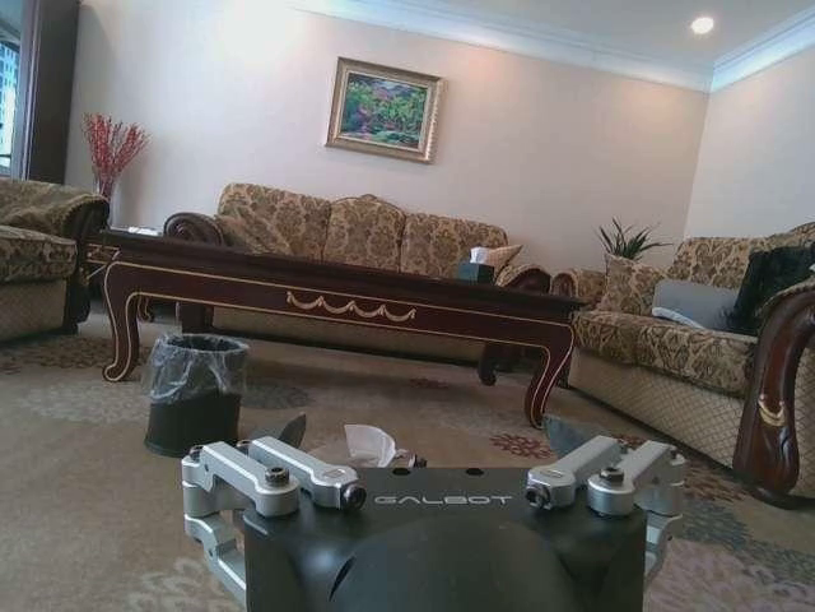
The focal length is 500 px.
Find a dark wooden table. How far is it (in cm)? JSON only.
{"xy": [320, 298], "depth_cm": 174.3}
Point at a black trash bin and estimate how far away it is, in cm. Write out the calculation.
Position in the image: (194, 393)
Edges: (147, 391), (239, 401)
Span in the image = √((239 − 147)² + (401 − 391)²) = 93 px
Actual span ≈ 21.0 cm
Depth = focal length × actual span / span in the image = 500 × 21.0 / 93 = 112.9 cm
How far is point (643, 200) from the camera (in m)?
3.991
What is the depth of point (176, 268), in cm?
167.6
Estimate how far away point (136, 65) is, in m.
3.509
